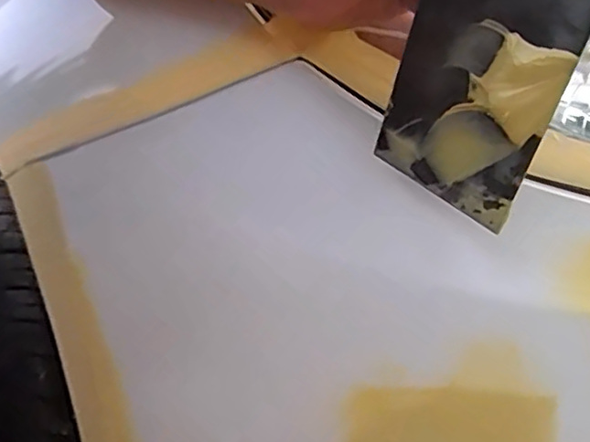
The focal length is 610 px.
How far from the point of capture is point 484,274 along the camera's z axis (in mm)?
304

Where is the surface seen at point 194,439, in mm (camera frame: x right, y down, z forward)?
(-55, 124, 380)

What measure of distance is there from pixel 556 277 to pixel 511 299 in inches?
1.00

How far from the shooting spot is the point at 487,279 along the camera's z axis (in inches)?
11.97

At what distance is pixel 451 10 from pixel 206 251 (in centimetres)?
21.1

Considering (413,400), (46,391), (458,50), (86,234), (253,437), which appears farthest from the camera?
(46,391)

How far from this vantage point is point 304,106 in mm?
345

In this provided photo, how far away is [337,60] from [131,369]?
22.0 cm

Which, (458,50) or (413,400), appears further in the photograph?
(413,400)

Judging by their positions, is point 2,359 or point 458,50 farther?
point 2,359

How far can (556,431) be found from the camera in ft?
1.03

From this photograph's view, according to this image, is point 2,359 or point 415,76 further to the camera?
point 2,359

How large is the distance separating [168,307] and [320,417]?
11.3 cm

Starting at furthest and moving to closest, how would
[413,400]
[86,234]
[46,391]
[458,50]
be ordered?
[46,391] → [86,234] → [413,400] → [458,50]

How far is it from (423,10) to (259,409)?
23.7 centimetres

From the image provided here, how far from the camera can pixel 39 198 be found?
0.43 m

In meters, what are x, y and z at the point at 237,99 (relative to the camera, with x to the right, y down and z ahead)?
(-0.033, -0.073, 0.370)

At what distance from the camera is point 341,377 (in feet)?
1.12

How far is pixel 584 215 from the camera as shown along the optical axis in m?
0.30

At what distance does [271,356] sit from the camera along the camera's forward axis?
0.36 metres

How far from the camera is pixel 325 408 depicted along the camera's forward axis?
346mm

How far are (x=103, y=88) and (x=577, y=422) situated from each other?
35.7cm

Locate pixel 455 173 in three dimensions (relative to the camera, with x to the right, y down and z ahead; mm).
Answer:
(74, -22, 276)
